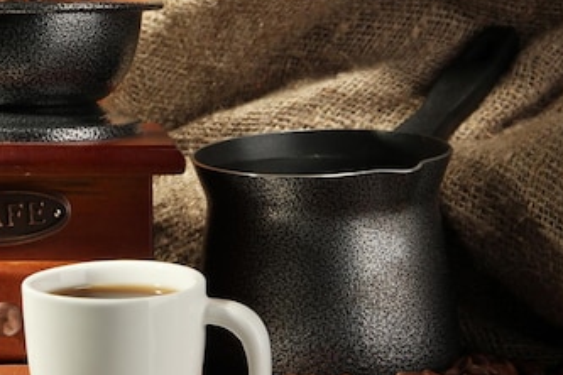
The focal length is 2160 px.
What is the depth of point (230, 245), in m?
0.897
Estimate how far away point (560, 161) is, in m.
0.917
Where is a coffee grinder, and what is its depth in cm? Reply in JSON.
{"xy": [12, 149], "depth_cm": 86.3}
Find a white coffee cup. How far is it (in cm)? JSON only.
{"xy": [132, 355], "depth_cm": 76.8}
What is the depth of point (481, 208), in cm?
94.2
